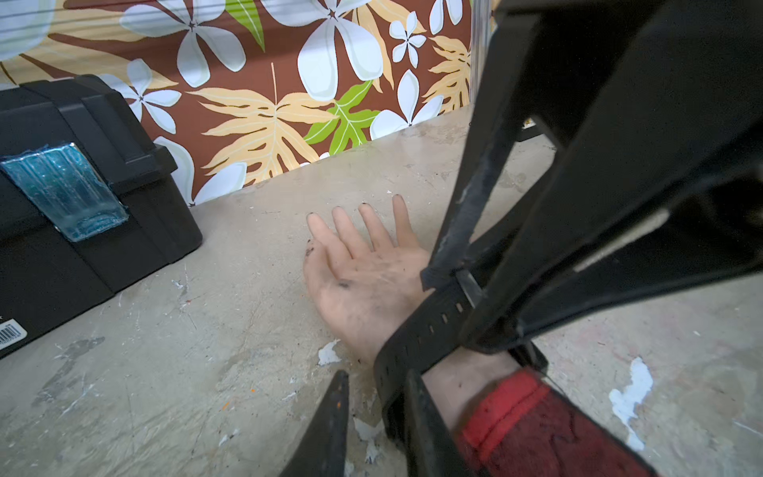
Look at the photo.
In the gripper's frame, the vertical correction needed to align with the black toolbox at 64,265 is 48 millimeters down.
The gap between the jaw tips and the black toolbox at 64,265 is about 329 millimeters.
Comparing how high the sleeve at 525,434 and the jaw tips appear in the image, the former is lower.
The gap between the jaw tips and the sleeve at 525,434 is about 48 millimeters.
